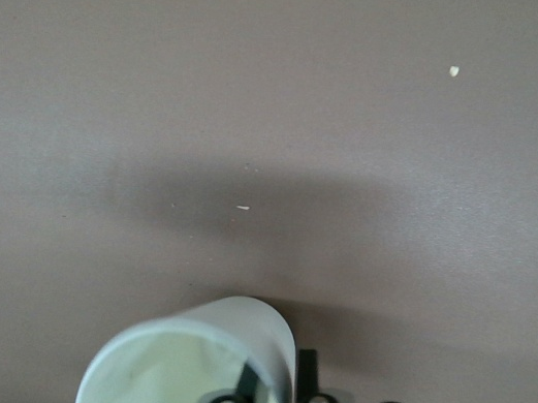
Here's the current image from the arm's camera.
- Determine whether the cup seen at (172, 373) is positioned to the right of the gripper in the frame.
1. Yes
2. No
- 2
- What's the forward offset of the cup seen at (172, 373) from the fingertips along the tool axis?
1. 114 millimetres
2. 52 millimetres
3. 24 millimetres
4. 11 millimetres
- 4
